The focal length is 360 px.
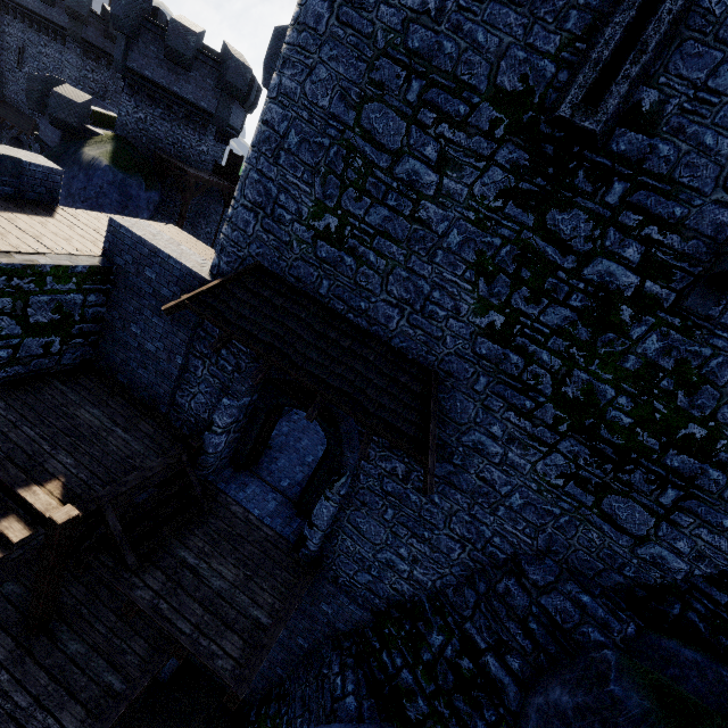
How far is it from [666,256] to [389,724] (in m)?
10.1

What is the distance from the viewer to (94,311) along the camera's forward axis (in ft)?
29.1

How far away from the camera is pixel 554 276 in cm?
588

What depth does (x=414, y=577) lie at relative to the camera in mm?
8016

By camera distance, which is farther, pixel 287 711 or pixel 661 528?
pixel 287 711

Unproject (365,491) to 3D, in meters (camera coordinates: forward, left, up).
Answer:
(7.95, -0.04, -2.79)

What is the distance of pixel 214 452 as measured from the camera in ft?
29.2

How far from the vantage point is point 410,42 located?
581cm

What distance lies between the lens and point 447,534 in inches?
296

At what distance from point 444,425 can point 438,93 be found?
5673 millimetres

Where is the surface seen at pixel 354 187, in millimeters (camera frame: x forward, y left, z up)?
(6590, 175, 3202)

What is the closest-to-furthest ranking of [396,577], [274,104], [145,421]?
[274,104]
[396,577]
[145,421]

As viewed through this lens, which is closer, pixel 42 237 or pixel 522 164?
pixel 522 164

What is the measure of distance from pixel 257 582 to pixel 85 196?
71.4ft

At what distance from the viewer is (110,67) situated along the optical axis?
3303cm

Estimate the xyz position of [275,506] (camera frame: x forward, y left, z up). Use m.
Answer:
(9.57, 2.32, -3.75)

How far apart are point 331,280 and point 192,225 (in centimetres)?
2285

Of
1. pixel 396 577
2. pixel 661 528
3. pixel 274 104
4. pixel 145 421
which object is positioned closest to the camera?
pixel 661 528

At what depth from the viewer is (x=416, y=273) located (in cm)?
657

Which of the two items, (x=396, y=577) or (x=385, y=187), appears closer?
(x=385, y=187)

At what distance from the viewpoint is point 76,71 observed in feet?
102

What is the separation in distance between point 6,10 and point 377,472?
50852mm

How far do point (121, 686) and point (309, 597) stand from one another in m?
3.93
